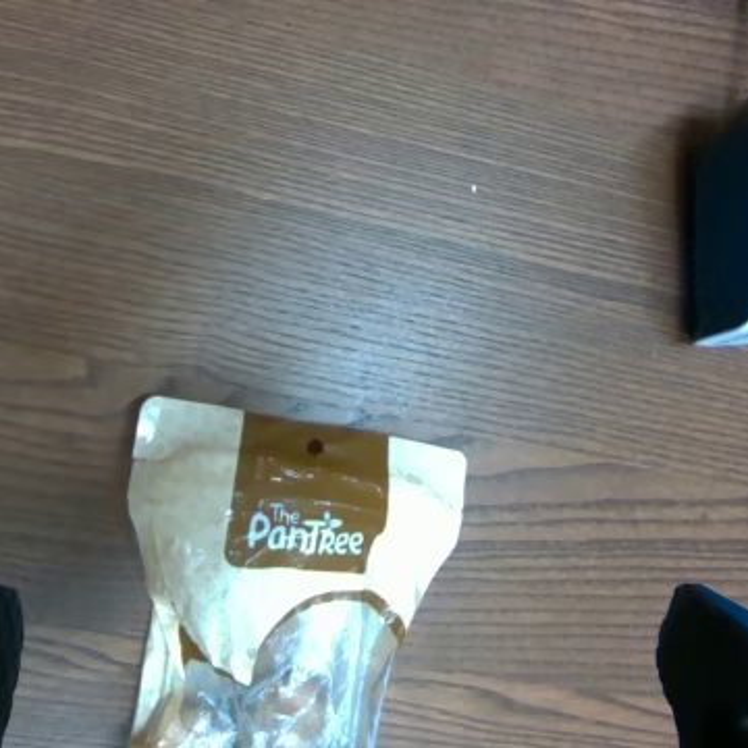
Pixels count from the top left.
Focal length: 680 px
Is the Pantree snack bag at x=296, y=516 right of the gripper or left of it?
Left

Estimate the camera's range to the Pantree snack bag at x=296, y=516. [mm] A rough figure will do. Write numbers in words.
Two hundred eighty-five millimetres

